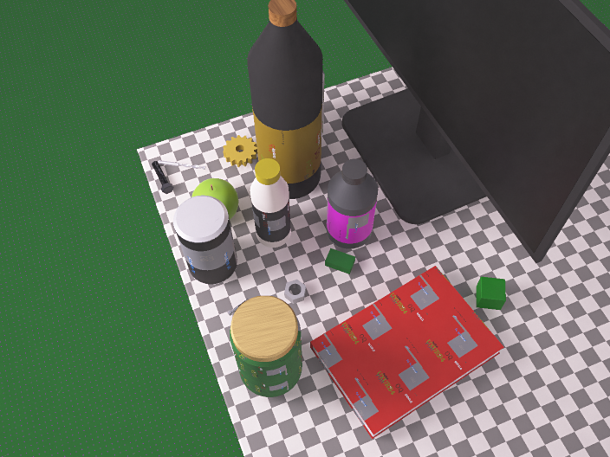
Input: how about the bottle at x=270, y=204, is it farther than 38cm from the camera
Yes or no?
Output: yes
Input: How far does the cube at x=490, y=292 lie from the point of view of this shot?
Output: 84.4cm
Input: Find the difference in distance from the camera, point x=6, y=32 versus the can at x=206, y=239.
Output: 147.7cm
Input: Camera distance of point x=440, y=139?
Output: 93.4cm
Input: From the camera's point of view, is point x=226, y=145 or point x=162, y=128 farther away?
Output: point x=162, y=128
